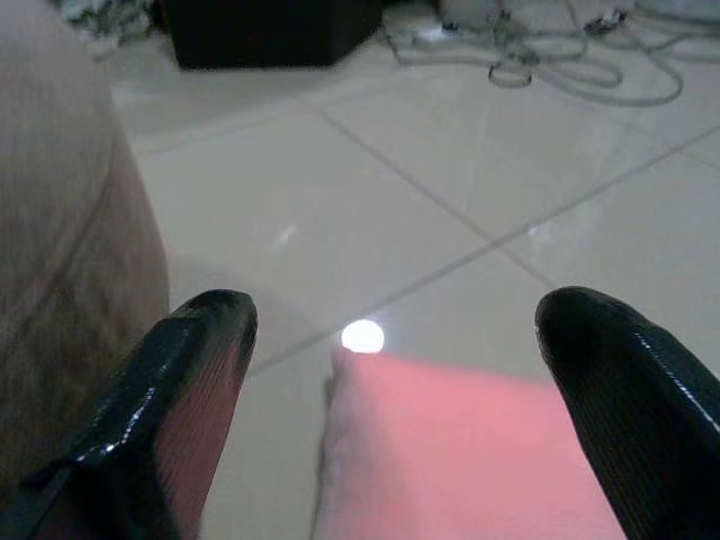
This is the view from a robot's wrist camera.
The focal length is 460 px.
In the depth comparison of pixel <519, 62> and pixel <460, 514>, the closer one is pixel <460, 514>.
In this photo, of pixel <633, 375> and pixel <483, 225>, the more distant one is pixel <483, 225>.
In camera coordinates, pixel <66, 186> has a depth of 21.0 cm.
The photo places pixel <660, 170> at a depth of 88.5 cm.
The range from the camera to pixel <280, 365> is 54.5 cm.
